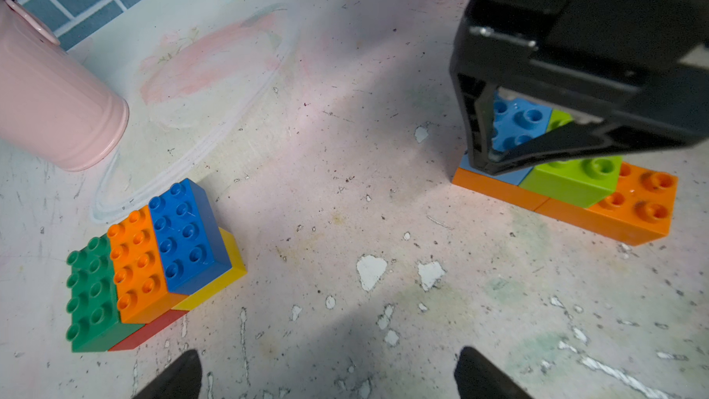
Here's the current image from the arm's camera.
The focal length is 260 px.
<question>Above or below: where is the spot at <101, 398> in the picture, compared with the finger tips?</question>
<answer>below</answer>
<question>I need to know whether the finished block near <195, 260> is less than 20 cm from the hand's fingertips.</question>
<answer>yes</answer>
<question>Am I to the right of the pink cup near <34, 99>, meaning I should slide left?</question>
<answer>yes</answer>
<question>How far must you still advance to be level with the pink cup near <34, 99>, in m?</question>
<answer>0.161</answer>
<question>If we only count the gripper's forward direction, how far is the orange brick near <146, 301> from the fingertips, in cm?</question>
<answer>5.0</answer>
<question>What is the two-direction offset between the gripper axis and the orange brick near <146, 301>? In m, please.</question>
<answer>0.106 left and 0.028 down</answer>
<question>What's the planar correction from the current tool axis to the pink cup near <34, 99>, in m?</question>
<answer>0.235 left and 0.063 up</answer>
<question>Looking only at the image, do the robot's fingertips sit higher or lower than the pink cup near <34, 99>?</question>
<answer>lower</answer>
